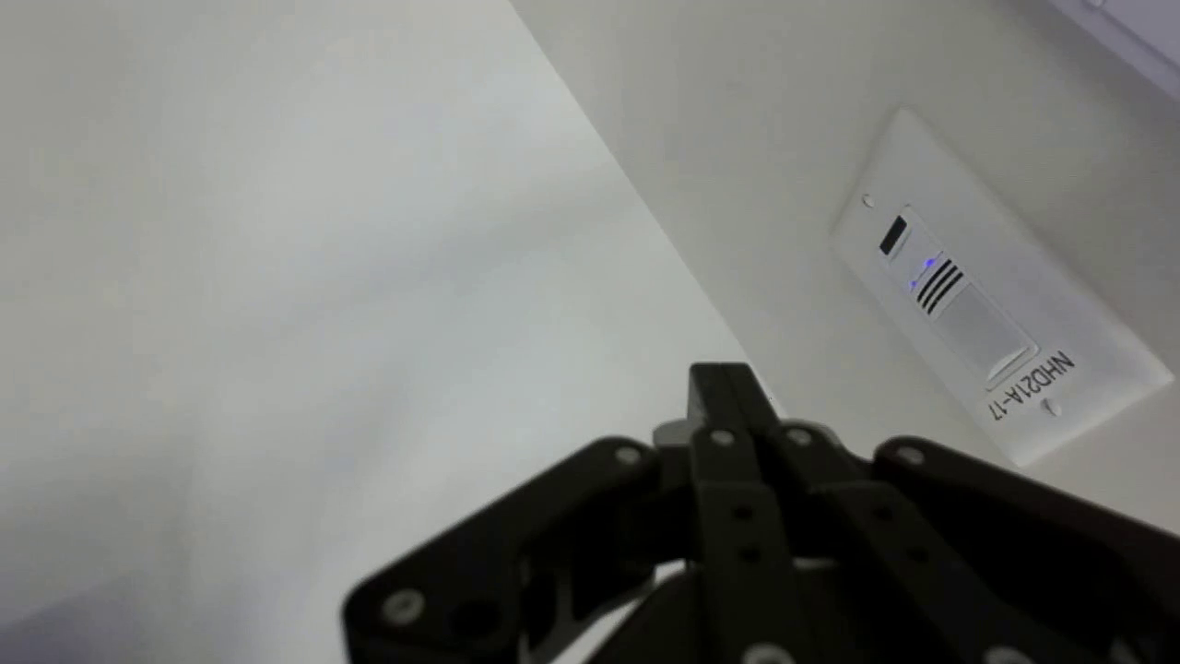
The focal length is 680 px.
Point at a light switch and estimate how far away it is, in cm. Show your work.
Pixel: (984, 294)
Endpoints: (859, 181), (1099, 424)
Size in pixels = √((1099 − 859)² + (424 − 181)²) = 342 px
Real size ≈ 11.5 cm
Distance from the camera = focal length × real size ÷ size in pixels = 680 × 11.5 ÷ 342 = 22.9 cm
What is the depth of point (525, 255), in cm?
44.7
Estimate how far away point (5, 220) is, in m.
0.429
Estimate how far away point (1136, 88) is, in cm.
16.8
